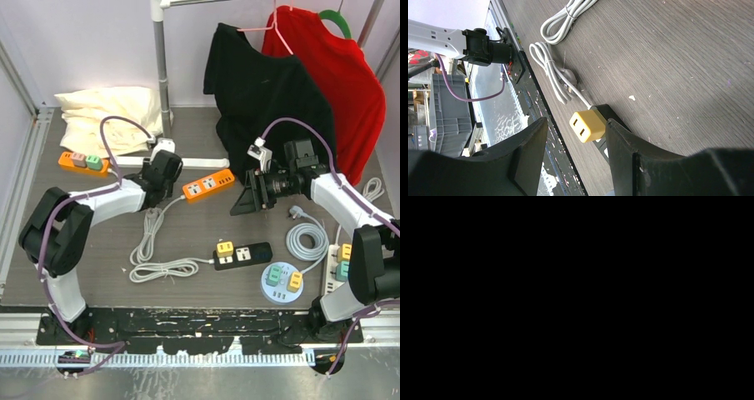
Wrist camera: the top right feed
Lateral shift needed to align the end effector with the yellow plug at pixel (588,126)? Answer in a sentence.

The left/right displacement of the yellow plug at pixel (588,126) relative to the tool tip is 1.5 cm right.

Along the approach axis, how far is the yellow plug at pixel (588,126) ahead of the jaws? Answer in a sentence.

Only counting the approach direction, the yellow plug at pixel (588,126) is forward of the fingertip plane by 4.0 cm.

